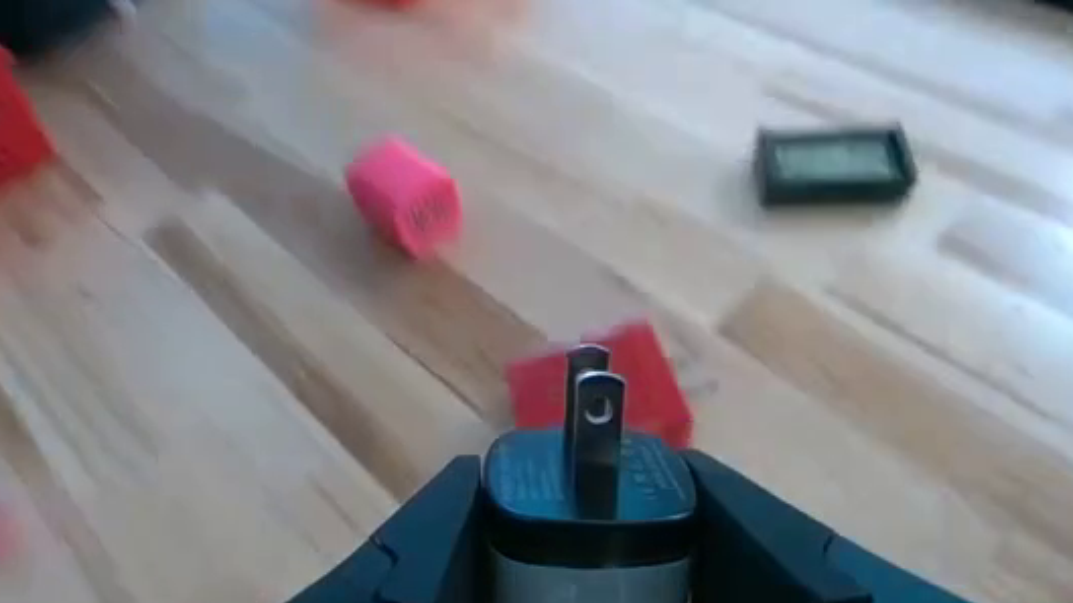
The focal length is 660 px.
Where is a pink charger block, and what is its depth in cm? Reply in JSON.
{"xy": [404, 193], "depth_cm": 27.8}
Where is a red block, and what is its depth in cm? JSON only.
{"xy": [658, 413], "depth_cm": 22.0}
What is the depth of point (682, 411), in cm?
21.9
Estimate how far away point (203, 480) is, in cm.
25.5
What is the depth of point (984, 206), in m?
0.283
